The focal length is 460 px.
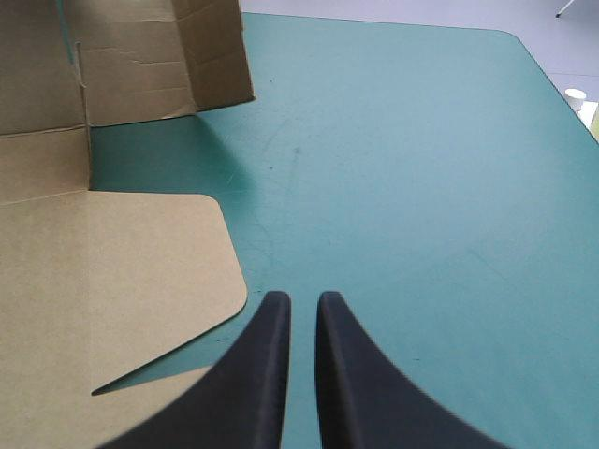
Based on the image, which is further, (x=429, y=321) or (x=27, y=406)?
(x=429, y=321)

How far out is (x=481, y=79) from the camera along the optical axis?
58.3 centimetres

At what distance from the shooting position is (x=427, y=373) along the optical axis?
0.282m

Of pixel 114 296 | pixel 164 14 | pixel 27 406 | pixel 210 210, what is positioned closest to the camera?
pixel 27 406

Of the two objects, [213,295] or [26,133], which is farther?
[26,133]

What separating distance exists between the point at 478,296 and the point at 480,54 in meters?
0.429

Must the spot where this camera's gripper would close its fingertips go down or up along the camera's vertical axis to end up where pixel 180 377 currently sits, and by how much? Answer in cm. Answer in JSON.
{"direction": "down", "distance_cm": 6.9}

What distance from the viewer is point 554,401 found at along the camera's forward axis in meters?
0.274

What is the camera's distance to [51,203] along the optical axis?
36.7cm

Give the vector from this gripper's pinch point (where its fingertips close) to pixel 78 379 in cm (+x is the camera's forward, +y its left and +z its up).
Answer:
(14.2, 12.6, -6.8)

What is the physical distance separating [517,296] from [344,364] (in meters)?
0.290

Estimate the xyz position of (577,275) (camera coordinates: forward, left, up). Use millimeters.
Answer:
(350, -210, -55)

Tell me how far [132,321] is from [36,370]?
0.186 feet

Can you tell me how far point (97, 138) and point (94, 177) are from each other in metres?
0.059

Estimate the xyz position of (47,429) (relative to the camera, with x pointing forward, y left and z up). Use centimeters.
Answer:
(24.3, 13.1, -11.9)

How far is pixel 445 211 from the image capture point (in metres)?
0.393

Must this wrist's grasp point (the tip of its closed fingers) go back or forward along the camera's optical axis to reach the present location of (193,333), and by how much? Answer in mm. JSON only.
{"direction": "forward", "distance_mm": 168}

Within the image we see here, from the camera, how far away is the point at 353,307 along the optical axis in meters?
0.315

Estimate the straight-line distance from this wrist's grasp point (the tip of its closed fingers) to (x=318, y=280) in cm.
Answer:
20.9

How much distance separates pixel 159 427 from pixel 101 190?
0.356 meters

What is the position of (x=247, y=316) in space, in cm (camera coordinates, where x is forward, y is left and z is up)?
(30.4, 3.3, -7.5)

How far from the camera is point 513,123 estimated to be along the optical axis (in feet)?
1.669

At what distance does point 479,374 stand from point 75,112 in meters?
0.407

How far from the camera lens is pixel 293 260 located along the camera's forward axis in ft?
1.124

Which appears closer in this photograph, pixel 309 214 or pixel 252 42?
pixel 309 214

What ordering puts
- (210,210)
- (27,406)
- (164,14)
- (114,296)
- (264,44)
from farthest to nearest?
(264,44), (164,14), (210,210), (114,296), (27,406)

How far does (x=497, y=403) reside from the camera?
271 mm
